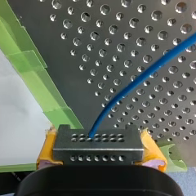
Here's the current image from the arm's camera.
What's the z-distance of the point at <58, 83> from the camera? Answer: Depth: 0.296m.
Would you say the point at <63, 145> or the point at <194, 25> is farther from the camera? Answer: Farther: the point at <194, 25>
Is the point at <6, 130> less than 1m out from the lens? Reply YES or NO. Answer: YES
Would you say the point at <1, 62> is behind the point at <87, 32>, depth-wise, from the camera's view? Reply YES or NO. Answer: YES
